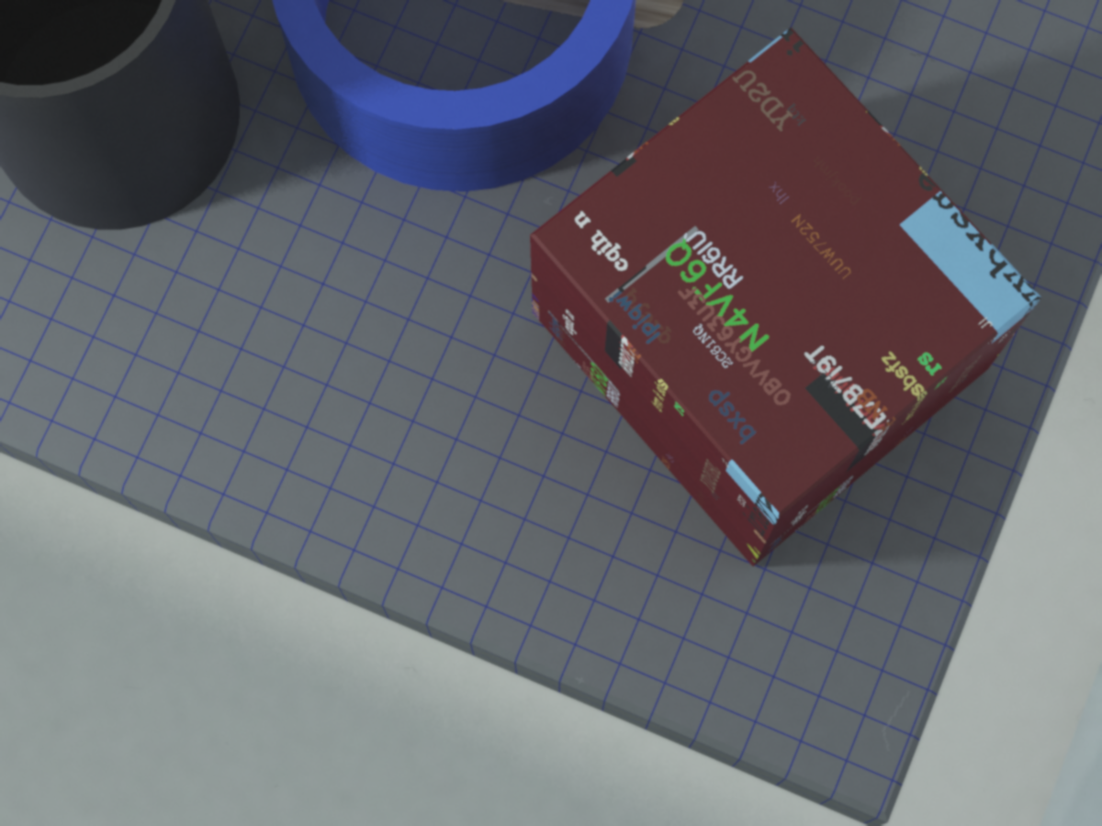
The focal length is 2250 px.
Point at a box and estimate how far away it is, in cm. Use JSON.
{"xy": [773, 294], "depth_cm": 53.9}
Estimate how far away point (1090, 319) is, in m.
1.367
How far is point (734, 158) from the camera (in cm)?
54.7
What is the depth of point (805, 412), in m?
0.532
